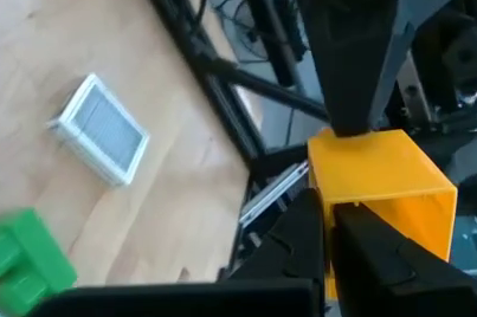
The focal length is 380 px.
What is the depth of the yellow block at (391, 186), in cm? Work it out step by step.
Physical span ≈ 3.8 cm
Edges: (310, 166), (455, 203)
Span in the image = √((455 - 310)² + (203 - 166)²) = 150 px
Distance from the camera = focal length · physical span / span in the image = 380 · 3.8 / 150 = 9.6 cm
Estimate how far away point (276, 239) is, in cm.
7.4
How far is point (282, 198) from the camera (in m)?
0.764
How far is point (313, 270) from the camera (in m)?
0.063
